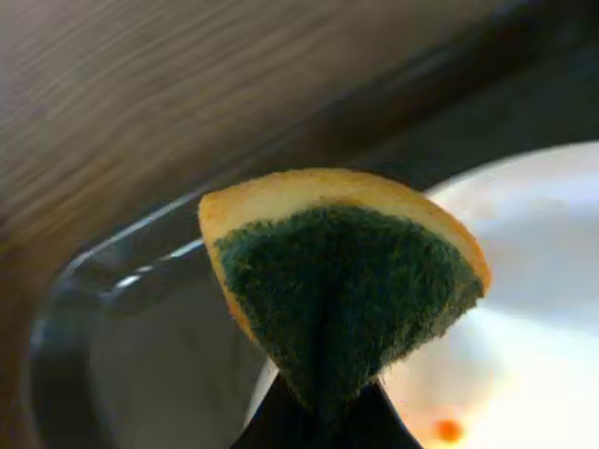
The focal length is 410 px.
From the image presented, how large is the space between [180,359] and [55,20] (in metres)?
0.153

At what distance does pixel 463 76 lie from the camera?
12.5 centimetres

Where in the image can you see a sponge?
(342, 281)

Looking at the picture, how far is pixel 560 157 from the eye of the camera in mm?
97

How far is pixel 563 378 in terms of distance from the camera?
0.108 meters

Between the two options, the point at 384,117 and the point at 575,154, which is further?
the point at 384,117

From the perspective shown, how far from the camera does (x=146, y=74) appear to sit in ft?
0.538

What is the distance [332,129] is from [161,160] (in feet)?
0.222

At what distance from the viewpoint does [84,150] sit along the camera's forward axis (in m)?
0.170

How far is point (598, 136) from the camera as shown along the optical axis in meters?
0.111

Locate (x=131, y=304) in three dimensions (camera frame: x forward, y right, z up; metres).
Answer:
(0.157, -0.063, -0.030)

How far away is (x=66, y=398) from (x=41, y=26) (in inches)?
6.13

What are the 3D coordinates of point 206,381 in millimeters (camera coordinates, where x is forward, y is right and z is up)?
(145, -33, -55)

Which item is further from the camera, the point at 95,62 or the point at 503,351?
the point at 95,62

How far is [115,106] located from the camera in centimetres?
16.7

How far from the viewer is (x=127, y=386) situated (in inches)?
6.10

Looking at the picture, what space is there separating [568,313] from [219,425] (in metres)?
0.118
